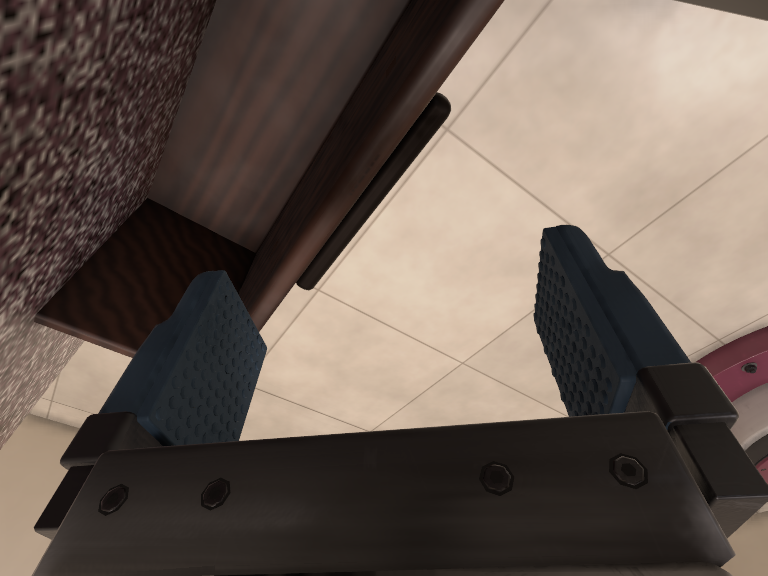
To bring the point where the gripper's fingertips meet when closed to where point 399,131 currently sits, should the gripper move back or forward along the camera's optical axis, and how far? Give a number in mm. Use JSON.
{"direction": "forward", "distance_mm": 41}

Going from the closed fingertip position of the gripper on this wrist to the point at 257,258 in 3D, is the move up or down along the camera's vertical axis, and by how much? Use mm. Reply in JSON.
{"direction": "up", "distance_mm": 31}

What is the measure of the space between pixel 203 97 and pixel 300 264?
199 mm

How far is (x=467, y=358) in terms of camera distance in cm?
84.0

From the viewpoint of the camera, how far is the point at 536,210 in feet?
1.999

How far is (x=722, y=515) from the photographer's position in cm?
6.1

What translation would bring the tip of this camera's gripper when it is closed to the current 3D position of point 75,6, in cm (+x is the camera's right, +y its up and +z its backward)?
(-11.1, 10.3, -1.3)

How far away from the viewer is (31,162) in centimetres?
16.9

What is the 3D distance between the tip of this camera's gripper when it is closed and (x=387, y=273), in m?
0.565

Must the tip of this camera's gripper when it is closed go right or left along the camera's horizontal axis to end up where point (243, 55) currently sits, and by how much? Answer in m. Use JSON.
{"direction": "left", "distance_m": 0.106}

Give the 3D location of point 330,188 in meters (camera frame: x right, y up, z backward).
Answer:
(-0.026, 0.049, -0.197)

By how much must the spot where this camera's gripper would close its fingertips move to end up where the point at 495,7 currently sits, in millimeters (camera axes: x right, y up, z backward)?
(39, 103, -13)

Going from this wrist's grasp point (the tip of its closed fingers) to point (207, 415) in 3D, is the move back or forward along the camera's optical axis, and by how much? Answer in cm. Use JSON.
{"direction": "back", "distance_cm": 2.5}

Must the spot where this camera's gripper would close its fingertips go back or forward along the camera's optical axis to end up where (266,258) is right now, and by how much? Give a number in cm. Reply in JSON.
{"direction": "forward", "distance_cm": 17.6}

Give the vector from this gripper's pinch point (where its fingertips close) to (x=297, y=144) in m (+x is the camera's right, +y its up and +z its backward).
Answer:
(-0.075, 0.126, -0.214)

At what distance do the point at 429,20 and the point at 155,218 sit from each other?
307mm

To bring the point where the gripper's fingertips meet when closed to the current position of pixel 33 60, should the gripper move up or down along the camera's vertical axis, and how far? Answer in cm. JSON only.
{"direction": "up", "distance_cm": 8.0}

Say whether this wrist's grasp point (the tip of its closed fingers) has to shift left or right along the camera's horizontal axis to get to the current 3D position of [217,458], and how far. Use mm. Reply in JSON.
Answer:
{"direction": "left", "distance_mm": 29}

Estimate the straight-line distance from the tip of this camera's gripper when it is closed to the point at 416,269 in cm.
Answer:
56.1

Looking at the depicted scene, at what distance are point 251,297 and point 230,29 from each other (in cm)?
19.6
